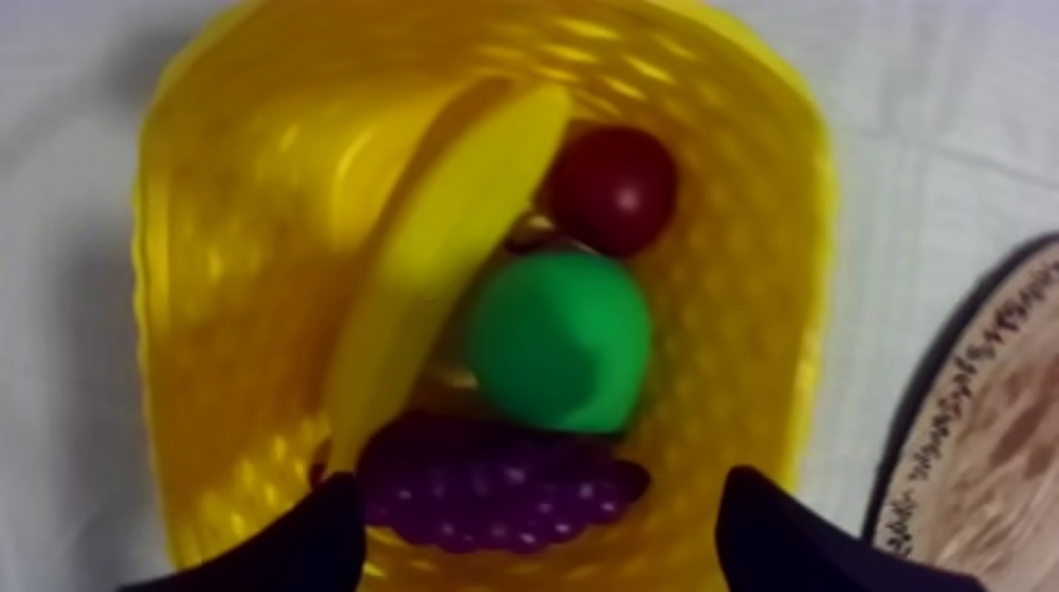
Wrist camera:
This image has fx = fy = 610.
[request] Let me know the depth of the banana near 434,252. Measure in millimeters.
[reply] approximately 219 mm
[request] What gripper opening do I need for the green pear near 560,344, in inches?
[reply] approximately 2.7 in
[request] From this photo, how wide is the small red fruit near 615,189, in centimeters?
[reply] approximately 4.7 cm
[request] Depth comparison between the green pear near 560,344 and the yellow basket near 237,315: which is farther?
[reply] the green pear
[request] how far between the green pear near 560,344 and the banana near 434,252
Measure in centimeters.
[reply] approximately 5.6 cm
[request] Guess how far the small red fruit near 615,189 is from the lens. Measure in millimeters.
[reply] approximately 214 mm
